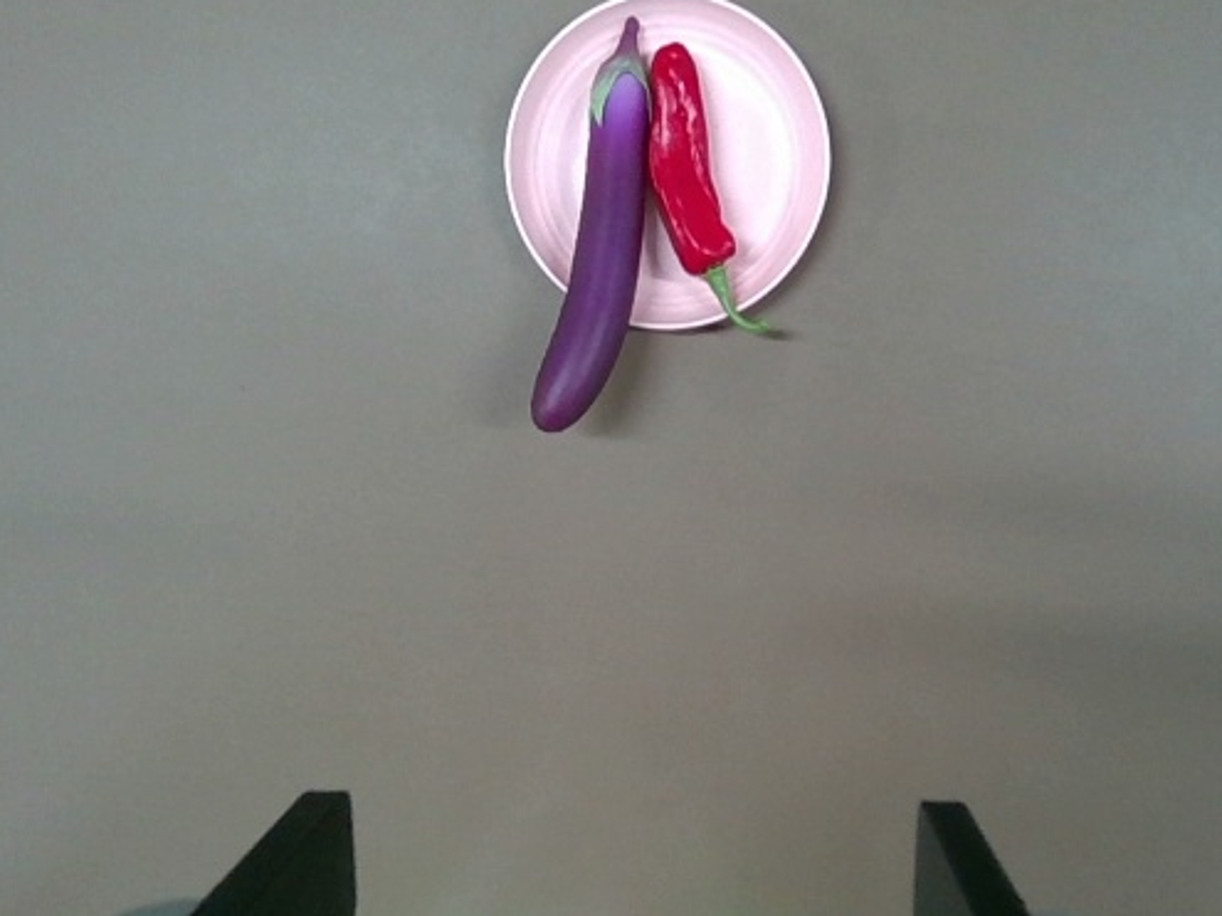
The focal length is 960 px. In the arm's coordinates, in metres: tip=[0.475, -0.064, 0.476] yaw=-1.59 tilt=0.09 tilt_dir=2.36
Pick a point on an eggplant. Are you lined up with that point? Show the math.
Eggplant: at (598, 304)
Where the gripper would land: (725, 479)
Error right in the image ~ -0.069 m
Error up in the image ~ 0.112 m
Image right, in the arm's axes = (cos(yaw), sin(yaw)) = (cos(-1.59), sin(-1.59)) = (-0.019, -1.000)
Image up, in the arm's axes = (-sin(yaw), cos(yaw)) = (1.000, -0.019)
Move = error right * image right + error up * image up = -0.069 * (-0.019, -1.000) + 0.112 * (1.000, -0.019) = (0.113, 0.067) m
Target = tip + move = (0.475, -0.064) + (0.113, 0.067) = (0.588, 0.003) m
Length of the move = sqrt(0.113**2 + 0.067**2) = 0.131 m
Lined up (within 0.02 m)? 0.131 >= 0.02, so no
